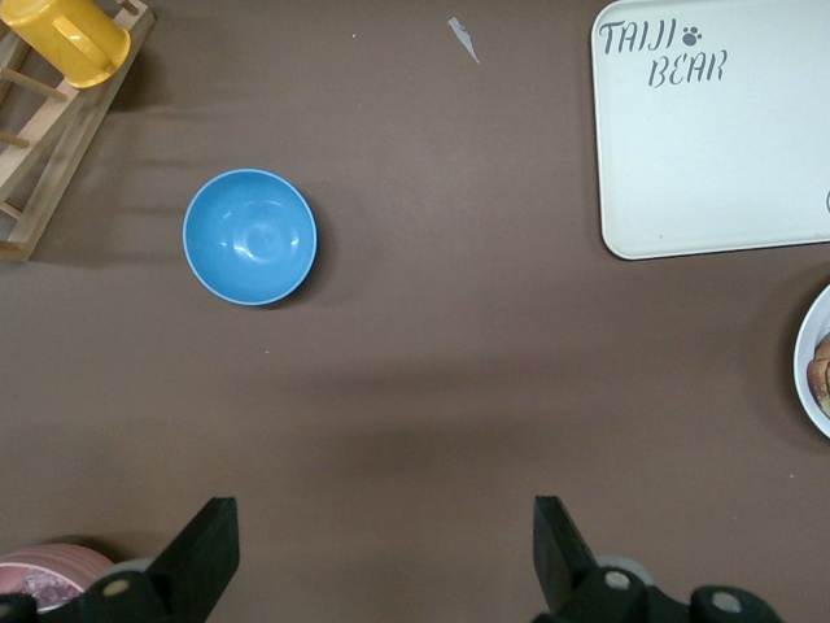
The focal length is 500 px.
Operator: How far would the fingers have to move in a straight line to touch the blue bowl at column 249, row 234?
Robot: 0.437 m
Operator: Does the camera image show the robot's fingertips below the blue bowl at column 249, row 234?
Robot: yes
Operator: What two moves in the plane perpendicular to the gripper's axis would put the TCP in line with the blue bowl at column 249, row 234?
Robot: left 0.172 m and up 0.118 m
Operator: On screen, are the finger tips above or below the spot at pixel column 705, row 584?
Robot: above
